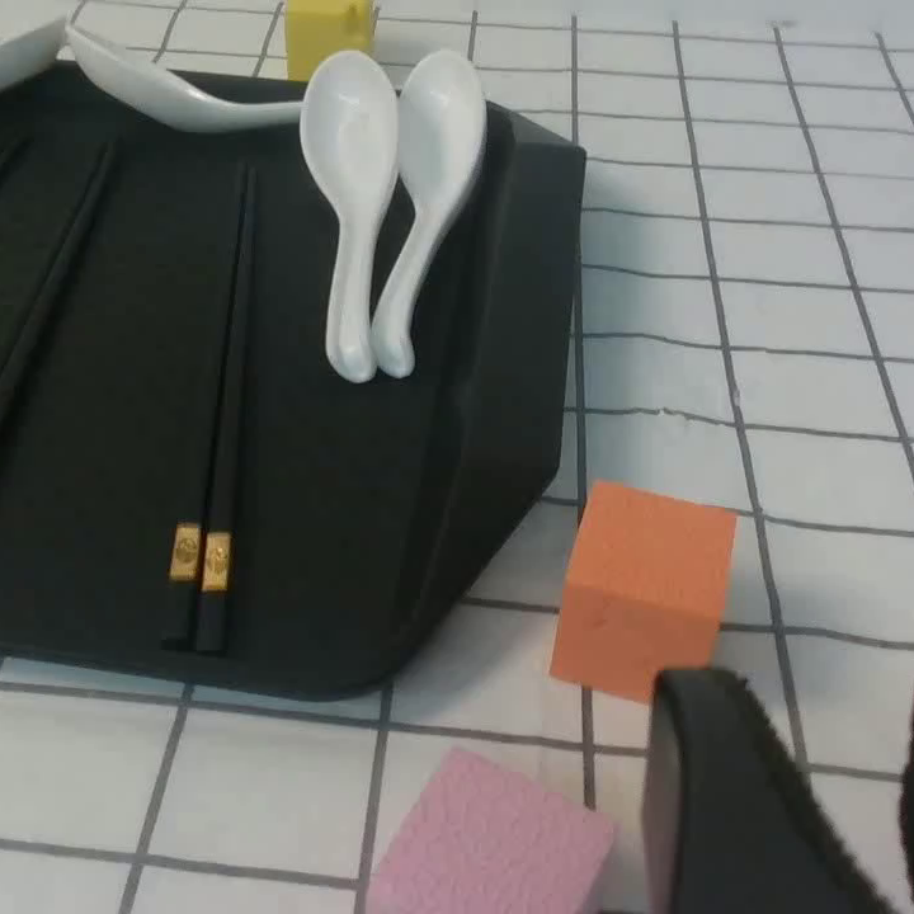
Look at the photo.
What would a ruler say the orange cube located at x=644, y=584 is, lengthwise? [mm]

52 mm

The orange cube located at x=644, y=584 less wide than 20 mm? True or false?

false

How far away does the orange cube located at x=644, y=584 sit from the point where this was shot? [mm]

269 mm

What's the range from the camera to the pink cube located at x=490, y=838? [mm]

233 mm

